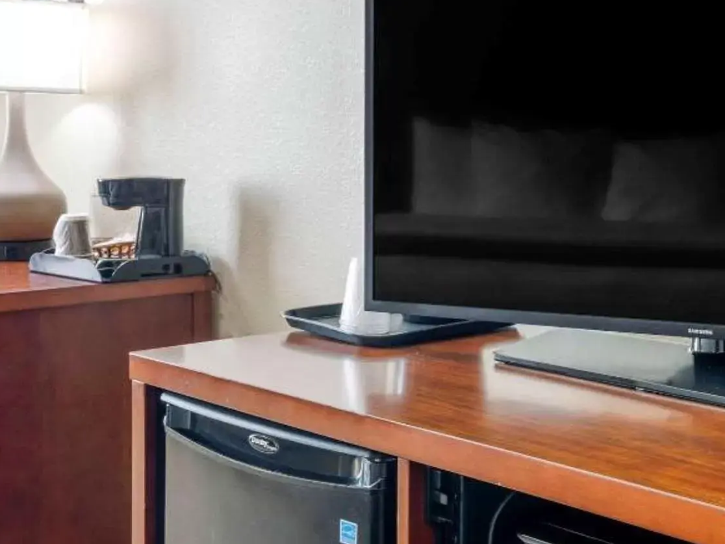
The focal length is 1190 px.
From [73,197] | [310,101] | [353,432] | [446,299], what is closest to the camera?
[353,432]

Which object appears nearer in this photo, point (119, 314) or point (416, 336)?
point (416, 336)

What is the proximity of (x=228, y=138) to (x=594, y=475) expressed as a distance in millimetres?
1672

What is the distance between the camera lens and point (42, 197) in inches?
114

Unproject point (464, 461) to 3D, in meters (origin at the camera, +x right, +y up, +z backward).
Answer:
(0.11, -0.19, -1.26)

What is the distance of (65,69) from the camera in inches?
117

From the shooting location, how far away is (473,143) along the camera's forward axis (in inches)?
64.1

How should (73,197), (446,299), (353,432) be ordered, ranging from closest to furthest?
(353,432) → (446,299) → (73,197)

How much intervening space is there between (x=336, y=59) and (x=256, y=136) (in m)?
0.32

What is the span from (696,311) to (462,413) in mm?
319

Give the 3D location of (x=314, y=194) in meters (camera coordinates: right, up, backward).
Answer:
(-0.09, 0.16, -2.40)

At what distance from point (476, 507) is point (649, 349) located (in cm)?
41

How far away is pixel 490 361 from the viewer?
166cm

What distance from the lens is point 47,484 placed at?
8.14 feet

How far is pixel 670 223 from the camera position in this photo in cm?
145

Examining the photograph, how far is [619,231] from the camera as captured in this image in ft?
4.89

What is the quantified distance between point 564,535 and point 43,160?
240 centimetres

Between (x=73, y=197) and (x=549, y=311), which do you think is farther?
(x=73, y=197)

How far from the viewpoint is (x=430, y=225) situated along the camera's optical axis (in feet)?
5.53

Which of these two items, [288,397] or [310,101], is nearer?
[288,397]

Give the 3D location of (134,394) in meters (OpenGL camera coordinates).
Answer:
(-0.33, -0.17, -1.78)

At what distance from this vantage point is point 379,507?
139 cm

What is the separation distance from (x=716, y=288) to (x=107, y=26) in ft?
6.72
